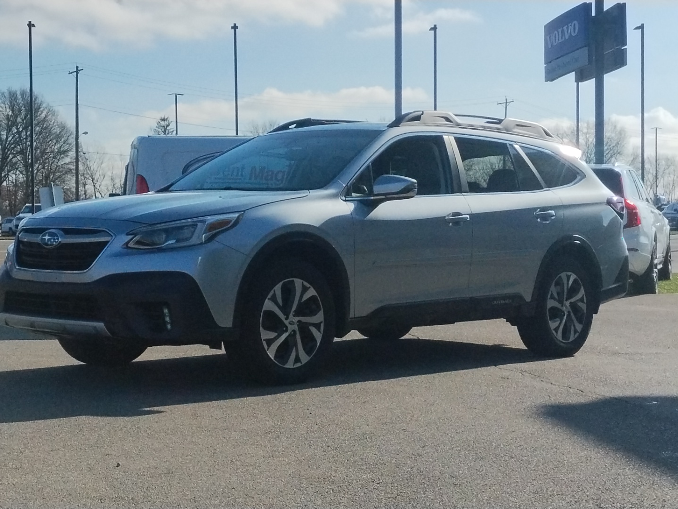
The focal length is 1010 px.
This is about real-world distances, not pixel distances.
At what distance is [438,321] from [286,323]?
149 cm

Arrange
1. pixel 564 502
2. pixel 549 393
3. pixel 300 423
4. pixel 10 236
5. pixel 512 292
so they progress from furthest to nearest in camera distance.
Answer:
pixel 10 236 → pixel 512 292 → pixel 549 393 → pixel 300 423 → pixel 564 502

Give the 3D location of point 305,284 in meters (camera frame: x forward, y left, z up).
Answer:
(6.46, 0.21, -0.19)

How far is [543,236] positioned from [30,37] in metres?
49.1

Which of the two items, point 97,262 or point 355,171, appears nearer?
point 97,262

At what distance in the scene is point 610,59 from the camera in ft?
68.5

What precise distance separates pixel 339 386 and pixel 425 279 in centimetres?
108

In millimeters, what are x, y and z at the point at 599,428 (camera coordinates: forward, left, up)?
(5458, -1404, -938)

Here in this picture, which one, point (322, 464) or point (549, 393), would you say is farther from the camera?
point (549, 393)

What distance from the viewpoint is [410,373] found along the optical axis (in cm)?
729

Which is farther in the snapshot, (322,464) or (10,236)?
(10,236)

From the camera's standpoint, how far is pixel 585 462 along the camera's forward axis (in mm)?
4763

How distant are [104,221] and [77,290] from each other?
452 mm

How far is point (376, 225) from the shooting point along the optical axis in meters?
6.88

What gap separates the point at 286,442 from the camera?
5.03 meters

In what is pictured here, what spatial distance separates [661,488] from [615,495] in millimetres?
258

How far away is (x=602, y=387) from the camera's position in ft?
22.1

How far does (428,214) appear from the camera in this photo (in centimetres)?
722

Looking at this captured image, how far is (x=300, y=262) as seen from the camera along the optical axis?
6478 mm

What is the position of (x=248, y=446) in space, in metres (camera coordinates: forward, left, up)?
(4.94, 0.44, -0.94)

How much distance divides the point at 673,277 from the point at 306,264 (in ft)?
41.6

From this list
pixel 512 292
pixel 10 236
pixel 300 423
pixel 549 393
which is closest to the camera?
pixel 300 423

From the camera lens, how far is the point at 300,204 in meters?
6.50
